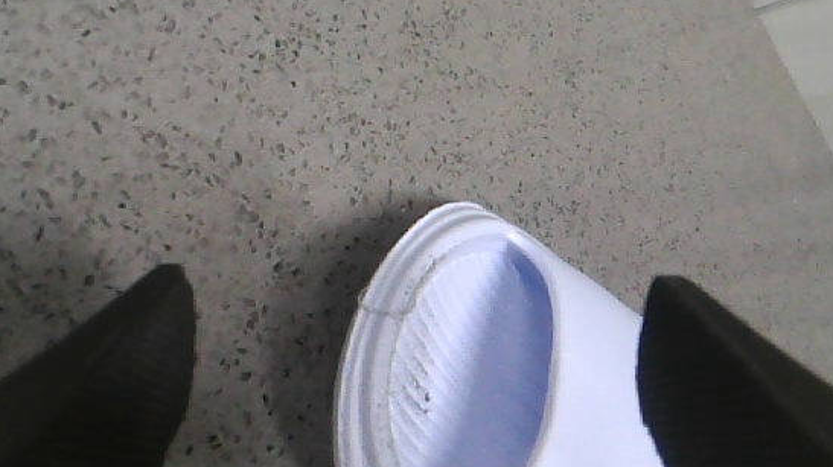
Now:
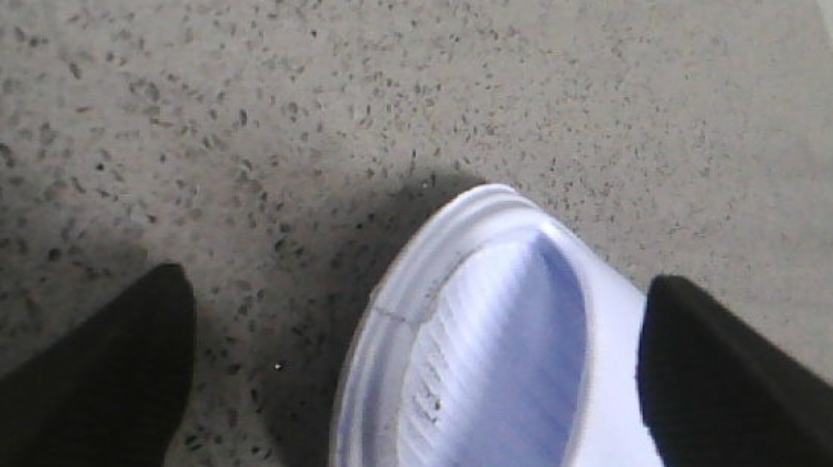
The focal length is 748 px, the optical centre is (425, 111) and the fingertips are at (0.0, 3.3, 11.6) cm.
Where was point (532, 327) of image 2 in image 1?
[507, 328]
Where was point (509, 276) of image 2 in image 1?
[483, 281]
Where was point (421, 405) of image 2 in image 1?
[411, 395]
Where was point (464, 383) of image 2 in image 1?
[451, 379]
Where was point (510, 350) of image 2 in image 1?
[490, 350]
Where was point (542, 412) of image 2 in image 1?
[521, 403]
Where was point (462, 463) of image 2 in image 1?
[453, 450]
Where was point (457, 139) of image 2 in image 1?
[429, 168]
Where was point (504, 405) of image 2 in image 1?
[488, 399]
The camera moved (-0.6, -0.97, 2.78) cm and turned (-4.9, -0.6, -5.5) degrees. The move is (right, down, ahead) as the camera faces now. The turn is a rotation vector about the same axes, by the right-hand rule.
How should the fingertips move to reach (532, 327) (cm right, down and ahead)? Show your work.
In image 1: (507, 328)
Lens distortion: small
With the camera's turn undone = (507, 328) rotated by (4.9, 0.6, 5.5) degrees = (495, 267)
Disparity in y = 267 - 327 = -60 px
Pixels from centre = 267 - 111 = 156 px
Depth = (focal length * move down - pixels from centre * move ahead) / disparity = (748 * (-0.97) - 156 * 2.78) / (-60) = (-725.56 - 433.68) / (-60) = -1159.24 / (-60) = 19.3 cm
Right of the camera = (x - centre x) * depth / focal length = (532 - 425) * 19.3 / 748 = 2.8 cm
Down from the camera = (y - centre y) * depth / focal length = (327 - 111) * 19.3 / 748 = 5.6 cm
From the fingertips = (right, down, depth) - fingertips = (2.8, 5.6, 19.3) - (0.0, 3.3, 11.6) = (2.8, 2.3, 7.7) cm
Would closing now pinch that exact spot? no
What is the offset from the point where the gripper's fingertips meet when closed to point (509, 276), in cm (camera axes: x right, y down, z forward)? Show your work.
In image 1: (483, 281)
Lens distortion: small
With the camera's turn undone = (483, 281) rotated by (4.9, 0.6, 5.5) degrees = (477, 220)
Disparity in y = 220 - 276 = -56 px
Pixels from centre = 220 - 111 = 109 px
Depth = (focal length * move down - pixels from centre * move ahead) / disparity = (748 * (-0.97) - 109 * 2.78) / (-56) = (-725.56 - 303.02) / (-56) = -1028.58 / (-56) = 18.4 cm
Right of the camera = (x - centre x) * depth / focal length = (509 - 425) * 18.4 / 748 = 2.1 cm
Down from the camera = (y - centre y) * depth / focal length = (276 - 111) * 18.4 / 748 = 4.1 cm
From the fingertips = (right, down, depth) - fingertips = (2.1, 4.1, 18.4) - (0.0, 3.3, 11.6) = (2.1, 0.8, 6.8) cm
Would closing now pinch that exact spot? no
